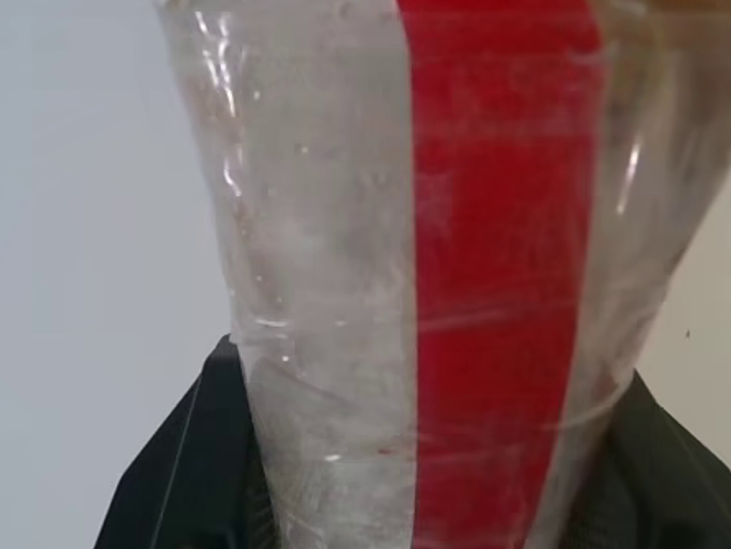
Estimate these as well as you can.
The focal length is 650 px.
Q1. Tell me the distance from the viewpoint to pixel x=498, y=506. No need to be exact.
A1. 67 millimetres

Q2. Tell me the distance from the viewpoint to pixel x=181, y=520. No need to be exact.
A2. 61 millimetres

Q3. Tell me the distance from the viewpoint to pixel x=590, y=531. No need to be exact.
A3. 69 millimetres

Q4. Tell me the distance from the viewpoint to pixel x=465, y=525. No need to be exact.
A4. 68 millimetres

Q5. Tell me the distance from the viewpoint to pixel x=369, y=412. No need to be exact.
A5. 64 millimetres

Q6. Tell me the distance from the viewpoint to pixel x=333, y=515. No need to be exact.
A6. 69 millimetres

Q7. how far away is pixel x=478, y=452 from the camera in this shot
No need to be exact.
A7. 65 millimetres

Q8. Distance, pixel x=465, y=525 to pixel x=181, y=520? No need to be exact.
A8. 29 millimetres

